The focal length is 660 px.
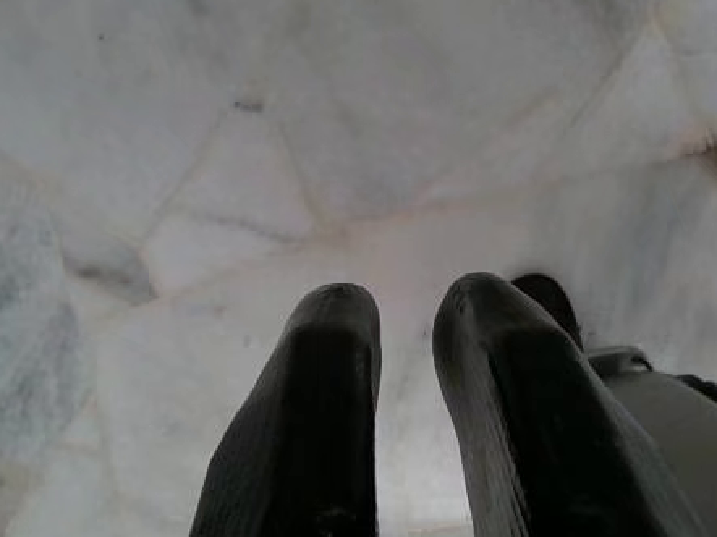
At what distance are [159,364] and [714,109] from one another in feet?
2.08

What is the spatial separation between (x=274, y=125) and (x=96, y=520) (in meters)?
0.50

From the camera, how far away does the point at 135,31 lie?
0.73 metres

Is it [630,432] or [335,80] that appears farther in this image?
[335,80]

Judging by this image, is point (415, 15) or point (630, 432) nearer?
point (630, 432)

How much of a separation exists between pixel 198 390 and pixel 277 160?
0.27 meters

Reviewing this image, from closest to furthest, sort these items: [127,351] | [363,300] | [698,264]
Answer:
[363,300] → [698,264] → [127,351]

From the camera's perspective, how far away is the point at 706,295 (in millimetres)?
618

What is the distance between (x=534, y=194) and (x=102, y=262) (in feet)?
1.59

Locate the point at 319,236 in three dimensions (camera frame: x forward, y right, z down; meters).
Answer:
(0.695, -0.041, -0.034)

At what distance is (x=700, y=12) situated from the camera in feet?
2.03

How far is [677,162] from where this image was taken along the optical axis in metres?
0.62

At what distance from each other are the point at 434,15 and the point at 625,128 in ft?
0.73

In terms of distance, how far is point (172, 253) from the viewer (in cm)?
73.1

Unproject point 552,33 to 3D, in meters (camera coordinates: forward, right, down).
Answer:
(0.643, 0.194, -0.235)

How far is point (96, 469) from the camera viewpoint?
2.491ft

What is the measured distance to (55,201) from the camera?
29.88 inches

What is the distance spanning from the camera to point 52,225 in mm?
760

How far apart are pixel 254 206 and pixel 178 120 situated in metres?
0.13

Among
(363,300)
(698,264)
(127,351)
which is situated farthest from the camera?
(127,351)

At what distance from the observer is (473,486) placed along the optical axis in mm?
85

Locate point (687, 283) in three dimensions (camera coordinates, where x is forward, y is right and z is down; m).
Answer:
(0.621, 0.315, 0.015)

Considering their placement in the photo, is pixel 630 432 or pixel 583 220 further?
pixel 583 220
